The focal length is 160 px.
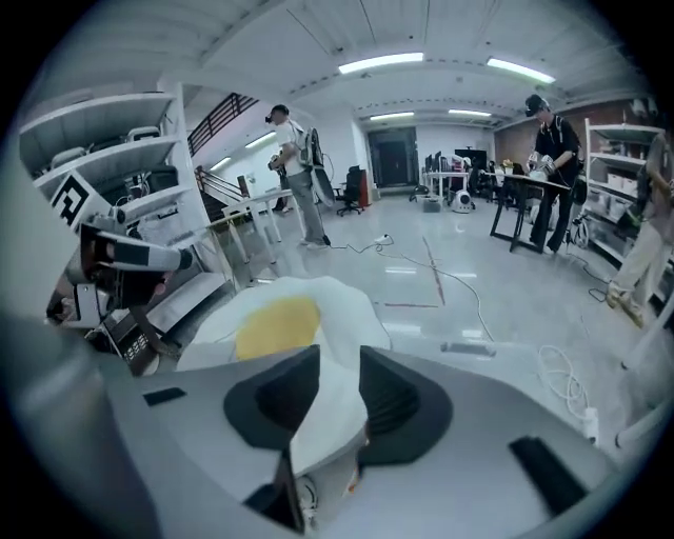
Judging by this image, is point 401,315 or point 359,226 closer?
point 401,315

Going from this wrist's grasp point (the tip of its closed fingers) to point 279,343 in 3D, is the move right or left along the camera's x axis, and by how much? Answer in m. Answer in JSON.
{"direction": "left", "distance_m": 0.246}

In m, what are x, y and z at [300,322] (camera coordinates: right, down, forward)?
(-0.176, 0.236, 0.660)

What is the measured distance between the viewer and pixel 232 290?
4.656 feet

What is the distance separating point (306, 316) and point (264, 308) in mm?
248

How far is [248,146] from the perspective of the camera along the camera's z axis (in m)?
3.75

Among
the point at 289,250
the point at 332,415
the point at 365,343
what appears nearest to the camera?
the point at 332,415

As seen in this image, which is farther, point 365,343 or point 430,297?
point 430,297

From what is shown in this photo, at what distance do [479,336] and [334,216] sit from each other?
3.55 metres

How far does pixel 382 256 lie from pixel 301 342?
115.3cm

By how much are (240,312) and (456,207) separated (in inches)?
141.61

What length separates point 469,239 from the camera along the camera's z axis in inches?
60.61

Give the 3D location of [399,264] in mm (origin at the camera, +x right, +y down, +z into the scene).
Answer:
(508, -34, 1328)

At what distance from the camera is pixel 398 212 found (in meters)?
3.08

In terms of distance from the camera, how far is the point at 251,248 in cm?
223.3

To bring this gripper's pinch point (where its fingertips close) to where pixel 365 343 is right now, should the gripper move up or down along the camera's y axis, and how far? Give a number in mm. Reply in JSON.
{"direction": "down", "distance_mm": 198}

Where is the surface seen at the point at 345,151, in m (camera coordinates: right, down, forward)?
(0.128, -3.092, 3.603)

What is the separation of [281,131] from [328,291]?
1.66 m

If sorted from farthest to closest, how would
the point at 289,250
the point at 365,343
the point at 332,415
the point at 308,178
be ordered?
the point at 289,250
the point at 308,178
the point at 365,343
the point at 332,415

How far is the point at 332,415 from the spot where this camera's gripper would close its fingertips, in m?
0.38

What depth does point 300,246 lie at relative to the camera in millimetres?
2155

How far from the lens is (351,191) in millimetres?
3361

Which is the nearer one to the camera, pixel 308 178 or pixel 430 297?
pixel 430 297

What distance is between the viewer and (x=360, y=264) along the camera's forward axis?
1.43 m

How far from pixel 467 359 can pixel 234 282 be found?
5.630 feet

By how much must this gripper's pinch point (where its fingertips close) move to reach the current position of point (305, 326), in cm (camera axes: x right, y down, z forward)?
(-14.1, 19.2, 52.9)

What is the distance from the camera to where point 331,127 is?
3.37 meters
